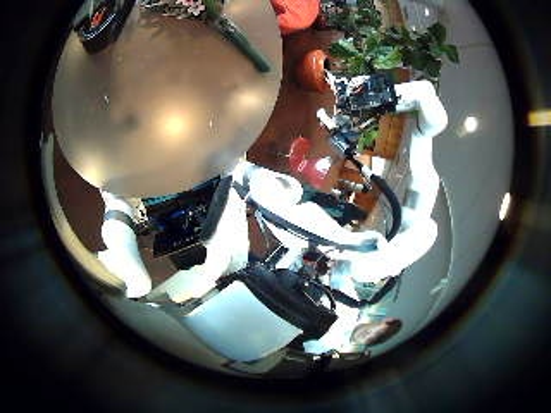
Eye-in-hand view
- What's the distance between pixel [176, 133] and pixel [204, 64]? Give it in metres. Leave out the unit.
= 0.21
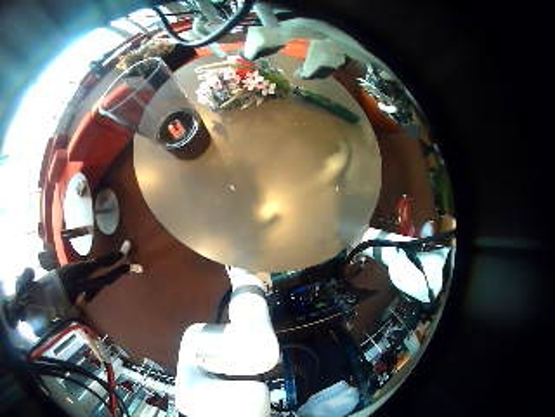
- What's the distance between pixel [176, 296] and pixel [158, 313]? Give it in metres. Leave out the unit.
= 0.51
